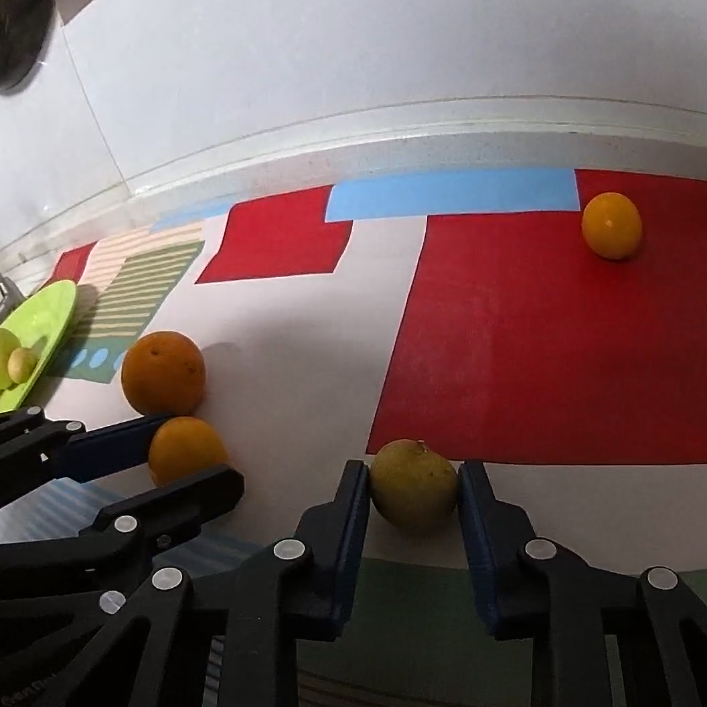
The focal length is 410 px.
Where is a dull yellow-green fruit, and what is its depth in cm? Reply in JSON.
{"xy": [416, 486], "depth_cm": 10.7}
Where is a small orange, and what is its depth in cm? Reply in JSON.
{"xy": [612, 228], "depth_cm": 17.2}
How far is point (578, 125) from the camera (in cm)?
21.3
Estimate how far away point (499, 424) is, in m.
0.142
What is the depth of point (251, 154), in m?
0.271
